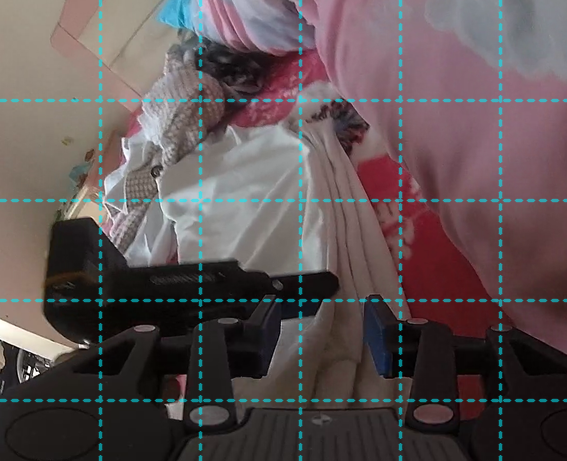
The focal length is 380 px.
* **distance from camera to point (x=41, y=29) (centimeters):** 118.5
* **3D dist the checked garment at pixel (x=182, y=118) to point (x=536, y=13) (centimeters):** 62.5
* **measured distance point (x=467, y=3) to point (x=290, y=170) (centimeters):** 35.8
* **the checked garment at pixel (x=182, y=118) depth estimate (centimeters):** 63.1
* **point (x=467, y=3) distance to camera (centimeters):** 9.4
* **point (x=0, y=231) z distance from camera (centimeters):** 154.8
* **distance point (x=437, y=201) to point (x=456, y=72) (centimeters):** 8.1
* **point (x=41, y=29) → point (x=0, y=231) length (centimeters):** 98.7
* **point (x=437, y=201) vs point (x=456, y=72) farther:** point (x=437, y=201)
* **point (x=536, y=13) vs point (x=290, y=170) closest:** point (x=536, y=13)
